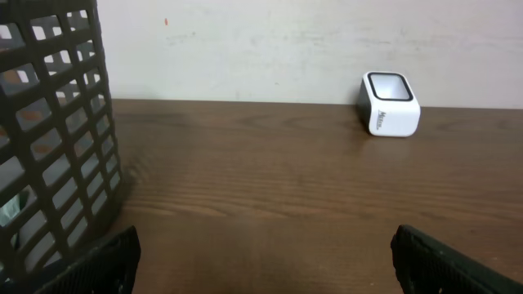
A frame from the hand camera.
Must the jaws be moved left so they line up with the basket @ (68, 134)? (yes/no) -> Yes.
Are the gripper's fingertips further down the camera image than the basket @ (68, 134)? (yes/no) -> Yes.
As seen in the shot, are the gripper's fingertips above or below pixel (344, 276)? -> Above.
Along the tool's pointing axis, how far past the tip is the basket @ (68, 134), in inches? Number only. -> 4.8
